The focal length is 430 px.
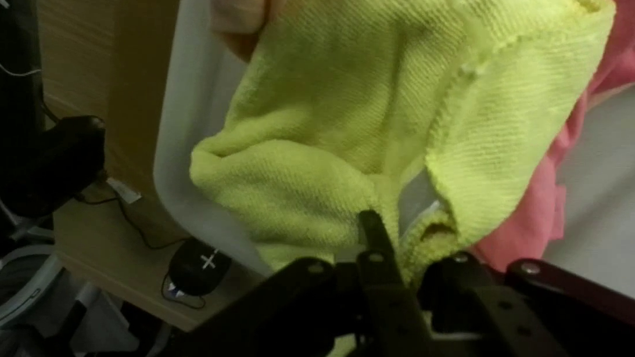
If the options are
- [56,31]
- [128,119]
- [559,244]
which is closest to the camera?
[559,244]

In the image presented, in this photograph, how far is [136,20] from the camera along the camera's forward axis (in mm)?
294

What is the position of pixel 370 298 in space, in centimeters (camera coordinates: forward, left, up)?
(10.0, -1.2, -2.8)

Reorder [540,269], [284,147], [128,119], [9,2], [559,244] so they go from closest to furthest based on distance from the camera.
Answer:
[540,269] → [284,147] → [559,244] → [128,119] → [9,2]

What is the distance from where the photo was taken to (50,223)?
205.3 centimetres

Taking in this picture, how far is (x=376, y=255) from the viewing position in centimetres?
12.9

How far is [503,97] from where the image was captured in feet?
0.42

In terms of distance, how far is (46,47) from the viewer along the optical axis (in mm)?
671

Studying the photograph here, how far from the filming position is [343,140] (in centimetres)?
16.9

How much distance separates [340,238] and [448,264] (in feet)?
0.16

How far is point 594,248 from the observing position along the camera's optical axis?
27.6 centimetres

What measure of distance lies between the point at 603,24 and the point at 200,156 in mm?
148

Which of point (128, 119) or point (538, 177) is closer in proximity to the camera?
point (538, 177)

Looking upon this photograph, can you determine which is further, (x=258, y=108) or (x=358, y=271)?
(x=258, y=108)

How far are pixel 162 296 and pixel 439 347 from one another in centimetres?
97.7

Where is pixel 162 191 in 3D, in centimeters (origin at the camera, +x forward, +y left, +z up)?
(23.3, 8.5, -0.7)

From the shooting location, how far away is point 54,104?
73.4 centimetres

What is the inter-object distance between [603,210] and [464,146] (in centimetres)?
18.6

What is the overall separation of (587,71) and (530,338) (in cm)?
8.6

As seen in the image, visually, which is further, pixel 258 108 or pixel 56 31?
pixel 56 31

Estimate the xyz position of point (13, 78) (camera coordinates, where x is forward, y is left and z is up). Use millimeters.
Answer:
(1753, 1251, 413)

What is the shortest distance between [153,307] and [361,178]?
3.209ft

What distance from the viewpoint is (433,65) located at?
0.14 meters
